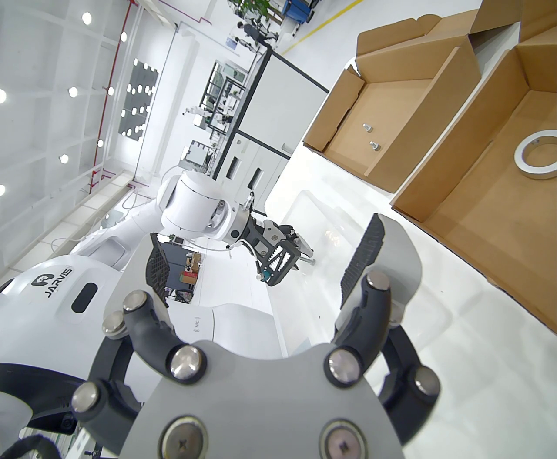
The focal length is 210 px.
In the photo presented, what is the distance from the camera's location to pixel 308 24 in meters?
3.69

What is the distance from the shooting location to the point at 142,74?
4871 mm

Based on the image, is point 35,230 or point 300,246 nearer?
point 300,246

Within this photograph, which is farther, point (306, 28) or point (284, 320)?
point (306, 28)

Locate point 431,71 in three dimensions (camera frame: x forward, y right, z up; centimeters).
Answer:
(32.8, 28.7, 26.3)

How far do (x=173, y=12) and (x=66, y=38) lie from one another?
2.39 meters

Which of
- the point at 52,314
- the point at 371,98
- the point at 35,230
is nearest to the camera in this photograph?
the point at 52,314

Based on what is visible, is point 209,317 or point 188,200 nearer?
point 188,200

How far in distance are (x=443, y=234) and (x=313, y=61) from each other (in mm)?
3517

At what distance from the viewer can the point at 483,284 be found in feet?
0.66

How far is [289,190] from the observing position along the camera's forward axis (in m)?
0.73

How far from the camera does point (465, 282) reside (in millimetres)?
218

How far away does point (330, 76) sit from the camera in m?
2.25

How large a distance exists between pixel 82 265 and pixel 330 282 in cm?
50.0

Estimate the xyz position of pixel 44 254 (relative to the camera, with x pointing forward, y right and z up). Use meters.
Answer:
(4.424, -4.883, -0.691)

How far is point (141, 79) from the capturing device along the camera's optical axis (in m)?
4.91

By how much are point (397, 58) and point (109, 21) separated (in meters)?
6.34

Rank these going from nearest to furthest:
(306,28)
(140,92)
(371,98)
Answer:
(371,98)
(306,28)
(140,92)

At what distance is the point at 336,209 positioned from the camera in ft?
1.52

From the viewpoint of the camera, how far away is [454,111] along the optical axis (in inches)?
11.22

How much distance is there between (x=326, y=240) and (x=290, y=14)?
16.699 ft

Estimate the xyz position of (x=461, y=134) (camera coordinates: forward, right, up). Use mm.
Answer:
(224, 228, 103)

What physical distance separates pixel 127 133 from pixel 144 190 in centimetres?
150.9
